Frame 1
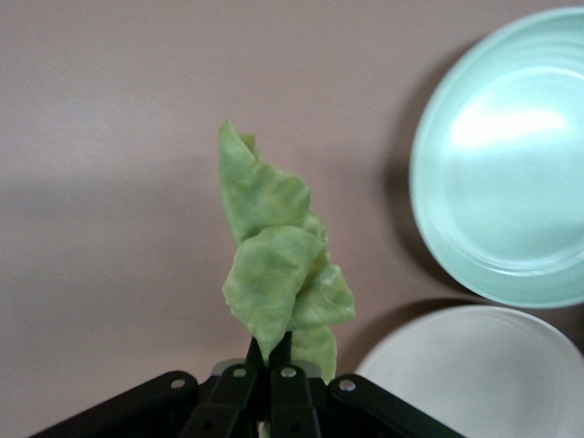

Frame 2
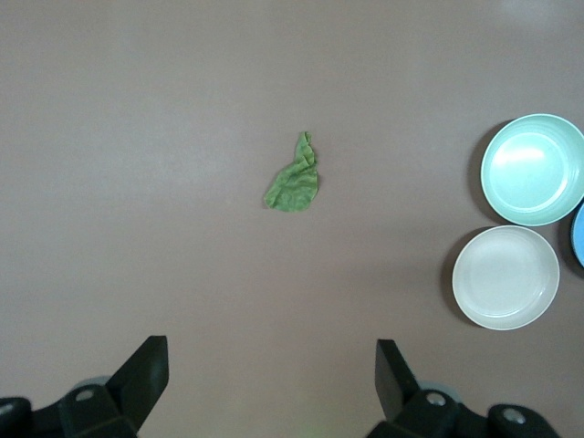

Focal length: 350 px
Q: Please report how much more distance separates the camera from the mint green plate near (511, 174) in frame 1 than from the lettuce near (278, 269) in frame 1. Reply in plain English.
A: The front-to-back separation from the lettuce near (278, 269) in frame 1 back to the mint green plate near (511, 174) in frame 1 is 0.126m.
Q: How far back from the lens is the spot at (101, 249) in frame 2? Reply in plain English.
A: The camera is separated from the spot at (101, 249) in frame 2 by 0.664m.
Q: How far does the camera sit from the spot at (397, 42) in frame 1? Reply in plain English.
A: Seen from the camera, the spot at (397, 42) in frame 1 lies at a depth of 0.245m.
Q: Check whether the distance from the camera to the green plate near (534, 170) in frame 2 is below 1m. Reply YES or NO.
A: YES
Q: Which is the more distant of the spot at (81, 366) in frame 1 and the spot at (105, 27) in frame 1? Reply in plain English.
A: Of the spot at (81, 366) in frame 1 and the spot at (105, 27) in frame 1, the one farther from the camera is the spot at (81, 366) in frame 1.
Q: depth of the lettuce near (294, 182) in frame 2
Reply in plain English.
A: The range from the camera to the lettuce near (294, 182) in frame 2 is 0.643m.
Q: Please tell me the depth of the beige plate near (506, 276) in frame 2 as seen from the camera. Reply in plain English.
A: The distance from the camera to the beige plate near (506, 276) in frame 2 is 0.664m.
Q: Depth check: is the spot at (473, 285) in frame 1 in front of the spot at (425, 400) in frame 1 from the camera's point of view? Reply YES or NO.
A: YES
